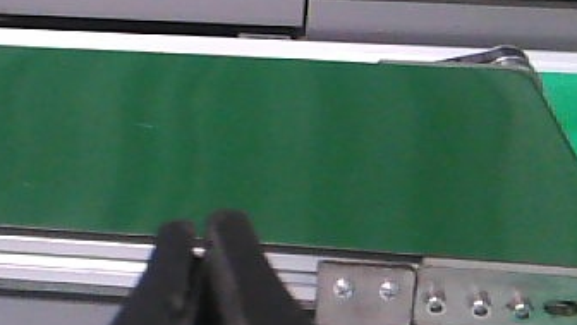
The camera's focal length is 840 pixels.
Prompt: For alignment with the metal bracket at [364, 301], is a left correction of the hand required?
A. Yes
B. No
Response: B

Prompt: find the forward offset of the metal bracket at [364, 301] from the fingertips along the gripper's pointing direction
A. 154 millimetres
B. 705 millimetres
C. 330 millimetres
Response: A

